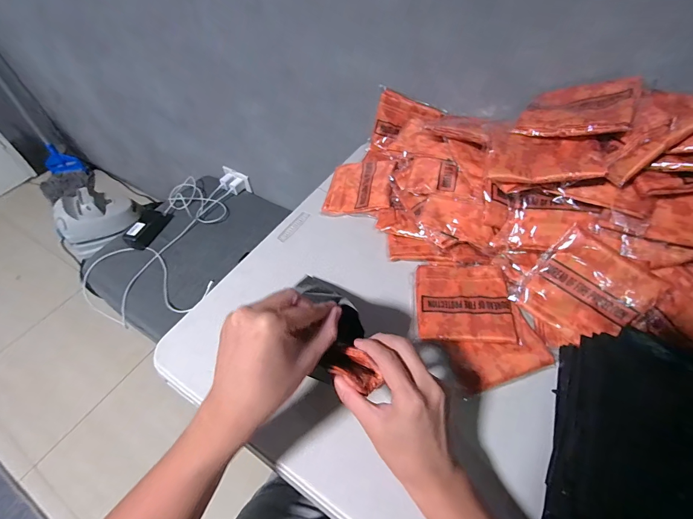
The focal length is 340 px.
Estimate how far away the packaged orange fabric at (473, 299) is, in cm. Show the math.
Endpoints: (415, 304), (512, 304)
Physical span ≈ 13.7 cm
Span in the image = 512 − 415 = 97 px
Depth = focal length × physical span / span in the image = 340 × 13.7 / 97 = 48.0 cm
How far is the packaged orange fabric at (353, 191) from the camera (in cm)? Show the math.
Endpoints: (327, 190), (390, 190)
Physical span ≈ 11.6 cm
Span in the image = 390 − 327 = 63 px
Depth = focal length × physical span / span in the image = 340 × 11.6 / 63 = 62.6 cm
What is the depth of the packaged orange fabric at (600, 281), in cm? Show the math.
Endpoints: (539, 258), (644, 324)
Physical span ≈ 16.0 cm
Span in the image = √((644 − 539)² + (324 − 258)²) = 124 px
Depth = focal length × physical span / span in the image = 340 × 16.0 / 124 = 43.9 cm
